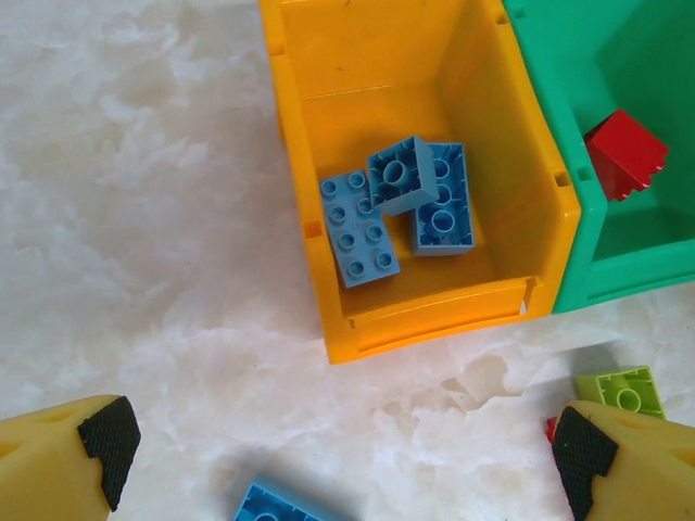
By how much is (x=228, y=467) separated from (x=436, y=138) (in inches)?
9.07

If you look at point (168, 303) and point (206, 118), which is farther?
point (206, 118)

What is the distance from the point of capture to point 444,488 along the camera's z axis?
0.750ft

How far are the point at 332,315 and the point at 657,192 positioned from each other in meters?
0.23

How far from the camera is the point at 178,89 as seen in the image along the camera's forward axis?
0.28 metres

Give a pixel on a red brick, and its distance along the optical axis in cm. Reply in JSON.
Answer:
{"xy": [624, 152], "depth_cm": 24.5}

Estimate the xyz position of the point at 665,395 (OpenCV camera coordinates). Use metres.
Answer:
(0.191, 0.077, 0.248)

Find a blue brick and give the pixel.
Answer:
[272, 508]

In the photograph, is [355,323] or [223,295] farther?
[223,295]

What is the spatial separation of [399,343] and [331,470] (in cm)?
8.0

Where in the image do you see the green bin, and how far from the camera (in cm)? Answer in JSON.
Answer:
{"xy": [608, 271], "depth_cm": 21.7}

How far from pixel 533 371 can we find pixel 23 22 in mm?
393

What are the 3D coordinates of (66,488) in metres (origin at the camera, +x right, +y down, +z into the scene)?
(-0.047, 0.039, 0.073)

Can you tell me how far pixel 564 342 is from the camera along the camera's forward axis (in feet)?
0.83

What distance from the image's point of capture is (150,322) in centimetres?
24.0

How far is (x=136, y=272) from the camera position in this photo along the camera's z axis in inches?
9.68

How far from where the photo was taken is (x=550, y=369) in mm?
248

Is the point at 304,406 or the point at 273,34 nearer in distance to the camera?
the point at 273,34

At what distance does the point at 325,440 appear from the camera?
231 mm

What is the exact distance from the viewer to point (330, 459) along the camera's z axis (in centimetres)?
22.9
